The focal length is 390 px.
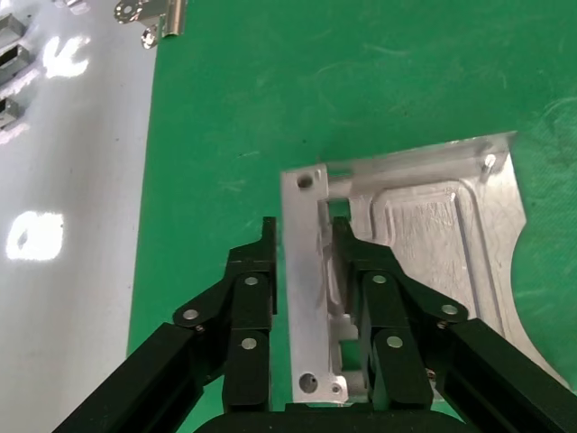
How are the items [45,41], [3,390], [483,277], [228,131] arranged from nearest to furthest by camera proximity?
[483,277], [228,131], [3,390], [45,41]

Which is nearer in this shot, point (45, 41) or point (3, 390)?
point (3, 390)

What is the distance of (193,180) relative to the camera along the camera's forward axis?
9.90 inches

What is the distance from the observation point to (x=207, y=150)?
25.6 cm

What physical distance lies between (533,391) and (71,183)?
483 millimetres

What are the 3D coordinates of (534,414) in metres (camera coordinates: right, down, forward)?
(0.049, 0.040, 0.079)

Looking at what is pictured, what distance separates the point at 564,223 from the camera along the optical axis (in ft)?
0.579

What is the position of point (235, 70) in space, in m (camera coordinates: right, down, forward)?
(-0.037, -0.101, 0.271)

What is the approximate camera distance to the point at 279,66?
0.854 ft

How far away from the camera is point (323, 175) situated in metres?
0.189

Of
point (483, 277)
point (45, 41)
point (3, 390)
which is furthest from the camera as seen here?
point (45, 41)

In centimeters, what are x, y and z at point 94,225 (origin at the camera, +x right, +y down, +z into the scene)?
(-21.1, 1.0, 42.0)

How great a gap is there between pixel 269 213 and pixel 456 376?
0.470 feet

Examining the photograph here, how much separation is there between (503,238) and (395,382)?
0.418 feet

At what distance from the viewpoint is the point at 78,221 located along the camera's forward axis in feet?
1.408

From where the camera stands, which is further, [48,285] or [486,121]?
[48,285]

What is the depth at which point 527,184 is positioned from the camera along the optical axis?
18.7 centimetres

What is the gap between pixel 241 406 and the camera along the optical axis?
3.12 inches

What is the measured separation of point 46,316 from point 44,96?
0.297 metres

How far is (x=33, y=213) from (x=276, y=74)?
367 mm

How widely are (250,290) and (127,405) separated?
0.046 m

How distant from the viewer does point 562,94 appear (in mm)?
196
